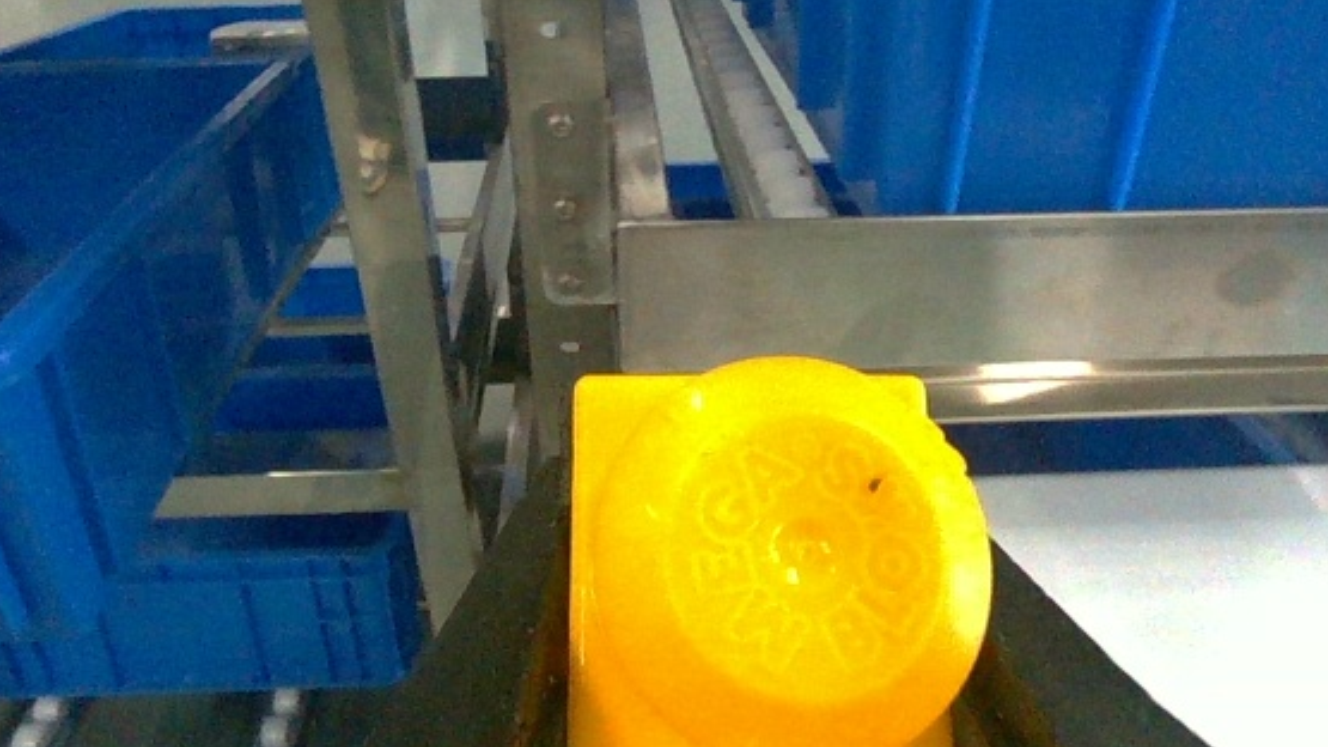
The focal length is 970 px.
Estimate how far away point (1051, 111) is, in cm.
36.2
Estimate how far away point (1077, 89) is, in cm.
35.8
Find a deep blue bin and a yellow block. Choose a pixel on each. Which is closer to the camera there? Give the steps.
Deep blue bin: pixel (262, 604), depth ≈ 86.6 cm
Yellow block: pixel (783, 563), depth ≈ 6.9 cm
Compare the depths: 6.9 < 86.6
Answer: yellow block
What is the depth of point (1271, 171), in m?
0.376
